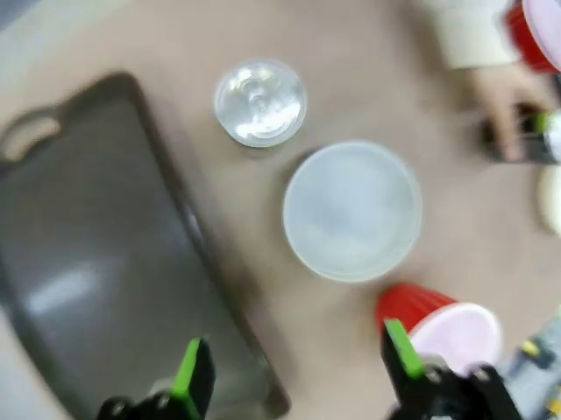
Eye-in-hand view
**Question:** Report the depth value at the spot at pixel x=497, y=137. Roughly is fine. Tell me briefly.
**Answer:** Maybe 10 inches.

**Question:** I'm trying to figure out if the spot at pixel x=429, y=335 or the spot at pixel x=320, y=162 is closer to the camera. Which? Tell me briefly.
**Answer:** That would be the spot at pixel x=429, y=335.

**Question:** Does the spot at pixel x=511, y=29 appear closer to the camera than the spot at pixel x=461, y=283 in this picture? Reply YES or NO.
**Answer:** YES

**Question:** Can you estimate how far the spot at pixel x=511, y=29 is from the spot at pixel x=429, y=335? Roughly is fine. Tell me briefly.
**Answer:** It's about 12 inches.

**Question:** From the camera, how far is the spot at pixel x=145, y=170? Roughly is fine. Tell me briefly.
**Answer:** The camera is 11 inches from the spot at pixel x=145, y=170.

